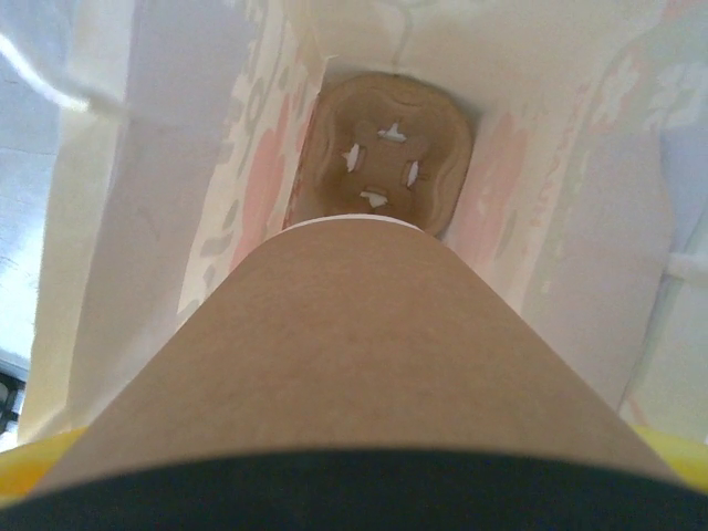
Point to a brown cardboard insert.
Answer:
(387, 155)

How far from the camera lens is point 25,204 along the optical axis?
13.34 inches

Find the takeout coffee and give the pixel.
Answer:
(365, 354)

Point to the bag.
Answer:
(144, 221)

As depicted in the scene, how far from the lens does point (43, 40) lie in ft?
1.048
